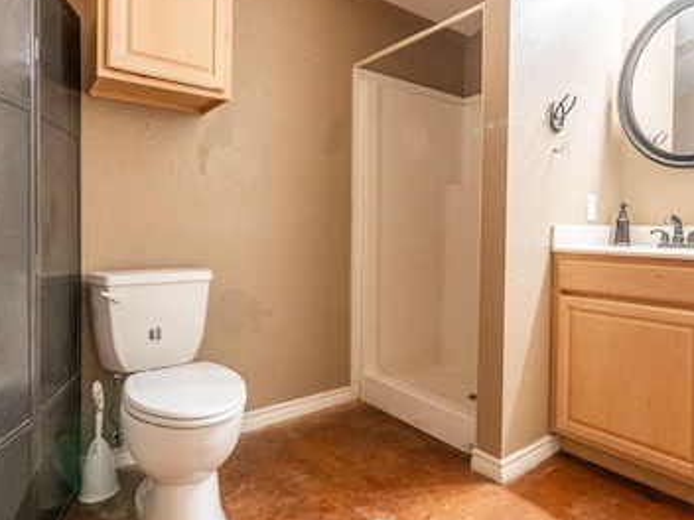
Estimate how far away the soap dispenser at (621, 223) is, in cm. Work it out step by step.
Endpoints: (622, 201), (621, 246)
Physical span: about 19.7 cm
Span in pixels = sqrt((622 - 621)^2 + (246 - 201)^2) = 45 px
Focal length: about 450 px
Distance = focal length * physical span / span in pixels = 450 * 19.7 / 45 = 197.0 cm
